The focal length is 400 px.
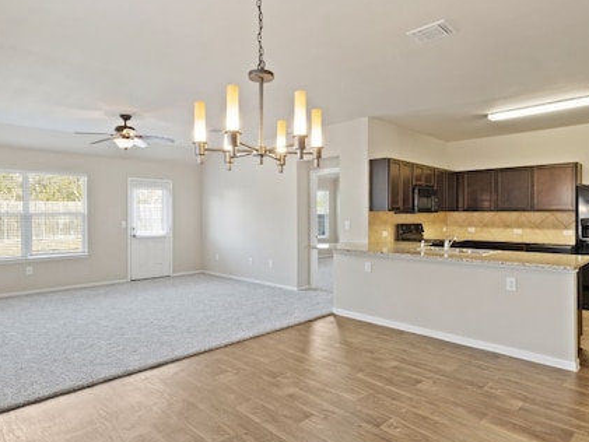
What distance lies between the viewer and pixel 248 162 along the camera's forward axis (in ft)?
26.1

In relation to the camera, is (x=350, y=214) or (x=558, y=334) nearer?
(x=558, y=334)

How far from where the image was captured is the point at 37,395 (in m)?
3.06

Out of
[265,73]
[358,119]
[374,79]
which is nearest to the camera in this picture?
[265,73]

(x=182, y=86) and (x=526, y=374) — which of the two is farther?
(x=182, y=86)

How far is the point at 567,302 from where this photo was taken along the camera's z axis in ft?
11.2

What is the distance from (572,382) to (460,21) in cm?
292

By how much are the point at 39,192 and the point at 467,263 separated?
23.0ft

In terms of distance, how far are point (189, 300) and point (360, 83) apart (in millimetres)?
4109

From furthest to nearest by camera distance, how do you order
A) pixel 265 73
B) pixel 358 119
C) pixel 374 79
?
1. pixel 358 119
2. pixel 374 79
3. pixel 265 73

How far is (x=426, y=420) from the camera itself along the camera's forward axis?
2.58m

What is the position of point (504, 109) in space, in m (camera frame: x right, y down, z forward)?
(2.69, -1.42, 5.06)

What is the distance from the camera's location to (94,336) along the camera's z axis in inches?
177

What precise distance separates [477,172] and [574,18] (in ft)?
14.0

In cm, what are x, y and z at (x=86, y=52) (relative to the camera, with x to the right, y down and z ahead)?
(-174, -141, 344)

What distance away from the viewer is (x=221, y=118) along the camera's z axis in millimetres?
5610

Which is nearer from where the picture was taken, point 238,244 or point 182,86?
point 182,86

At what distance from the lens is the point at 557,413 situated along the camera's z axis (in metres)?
2.64

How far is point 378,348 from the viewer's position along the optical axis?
13.0 feet

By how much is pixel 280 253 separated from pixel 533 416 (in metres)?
5.14

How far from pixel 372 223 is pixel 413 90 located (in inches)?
81.7

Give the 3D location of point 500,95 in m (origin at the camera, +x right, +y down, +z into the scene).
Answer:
(2.34, -1.42, 4.48)

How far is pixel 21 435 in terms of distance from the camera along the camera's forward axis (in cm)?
253
